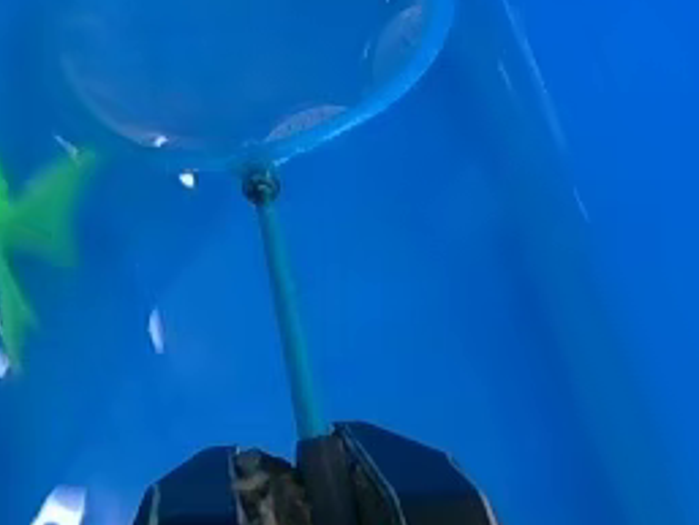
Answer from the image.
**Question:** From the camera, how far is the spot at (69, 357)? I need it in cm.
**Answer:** roughly 16.2 centimetres

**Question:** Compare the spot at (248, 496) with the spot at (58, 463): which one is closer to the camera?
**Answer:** the spot at (248, 496)

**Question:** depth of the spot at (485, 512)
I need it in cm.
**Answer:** roughly 7.3 centimetres

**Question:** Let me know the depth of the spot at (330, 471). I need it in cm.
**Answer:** roughly 8.3 centimetres

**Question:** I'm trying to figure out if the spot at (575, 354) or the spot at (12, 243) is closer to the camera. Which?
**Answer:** the spot at (12, 243)

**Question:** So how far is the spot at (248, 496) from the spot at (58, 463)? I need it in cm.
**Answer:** roughly 8.7 centimetres

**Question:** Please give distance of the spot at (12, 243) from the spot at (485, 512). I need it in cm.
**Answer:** roughly 11.1 centimetres

